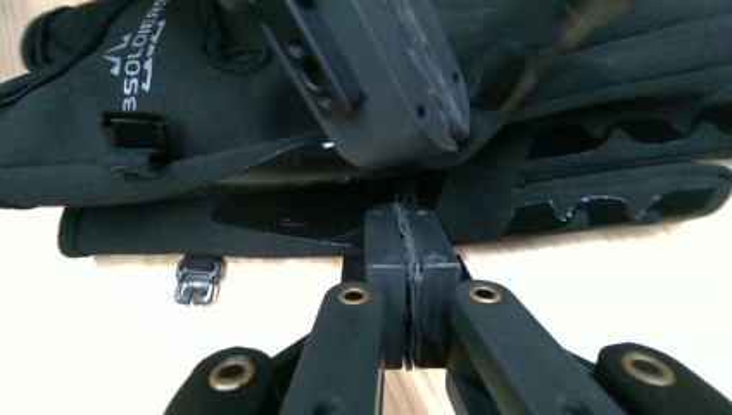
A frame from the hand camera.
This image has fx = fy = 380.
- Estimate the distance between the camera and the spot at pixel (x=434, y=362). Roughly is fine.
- Its depth is about 8 centimeters.
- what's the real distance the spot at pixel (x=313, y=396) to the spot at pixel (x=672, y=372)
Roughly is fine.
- About 5 centimeters apart.
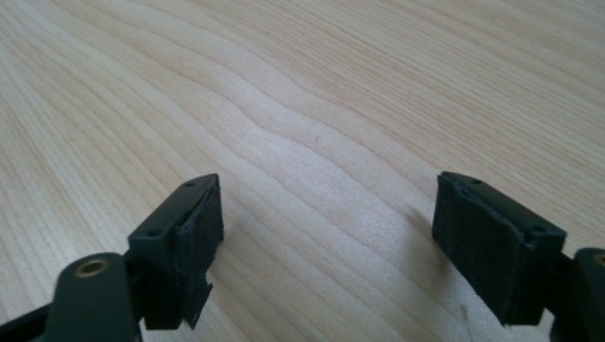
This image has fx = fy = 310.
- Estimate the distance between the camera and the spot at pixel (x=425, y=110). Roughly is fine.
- Its depth is about 13 centimeters.
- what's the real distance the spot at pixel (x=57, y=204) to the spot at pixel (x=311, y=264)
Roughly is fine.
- About 9 centimeters apart.
